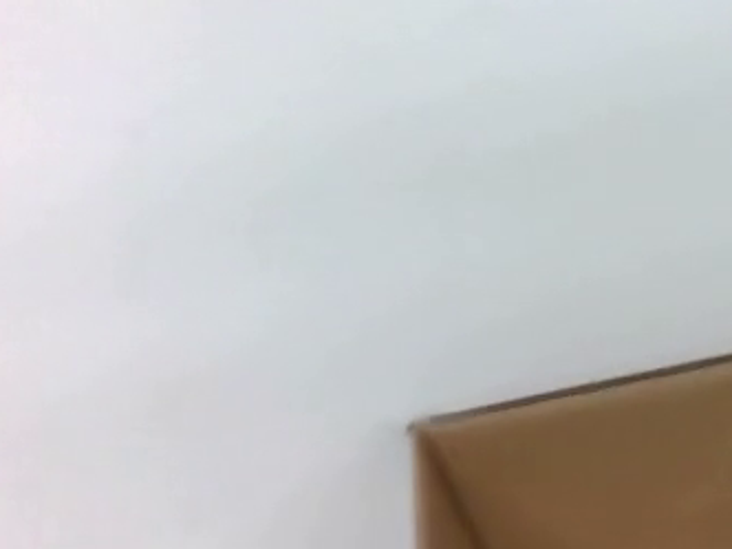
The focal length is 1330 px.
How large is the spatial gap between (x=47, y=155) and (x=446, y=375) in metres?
0.146

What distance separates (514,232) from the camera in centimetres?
38.6

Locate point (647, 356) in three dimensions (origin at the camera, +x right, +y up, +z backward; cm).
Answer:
(9.1, -2.7, -42.9)

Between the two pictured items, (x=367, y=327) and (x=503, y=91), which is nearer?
(x=503, y=91)

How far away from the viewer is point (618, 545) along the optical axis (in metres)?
0.479

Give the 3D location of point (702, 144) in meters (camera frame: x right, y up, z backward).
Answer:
(0.093, 0.036, -0.361)

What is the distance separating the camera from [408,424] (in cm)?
45.3

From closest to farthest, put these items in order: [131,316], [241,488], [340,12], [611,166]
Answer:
[340,12] < [611,166] < [131,316] < [241,488]

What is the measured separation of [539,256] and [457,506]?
10.5cm

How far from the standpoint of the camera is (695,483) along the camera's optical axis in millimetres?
451

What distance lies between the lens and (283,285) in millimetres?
402

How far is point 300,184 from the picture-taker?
1.220ft

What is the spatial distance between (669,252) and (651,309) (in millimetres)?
26

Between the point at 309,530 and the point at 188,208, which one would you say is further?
the point at 309,530

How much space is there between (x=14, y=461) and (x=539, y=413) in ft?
0.580

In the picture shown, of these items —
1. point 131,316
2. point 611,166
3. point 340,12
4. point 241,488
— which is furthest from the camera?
point 241,488

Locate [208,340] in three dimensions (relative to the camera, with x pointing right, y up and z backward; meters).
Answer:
(-0.048, -0.020, -0.420)

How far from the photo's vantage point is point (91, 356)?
0.424 metres

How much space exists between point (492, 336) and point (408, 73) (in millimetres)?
109

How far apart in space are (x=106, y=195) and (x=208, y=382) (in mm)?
85

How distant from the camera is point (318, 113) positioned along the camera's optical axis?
0.353m

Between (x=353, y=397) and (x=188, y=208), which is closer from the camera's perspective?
(x=188, y=208)

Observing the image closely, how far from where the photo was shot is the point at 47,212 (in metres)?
0.380
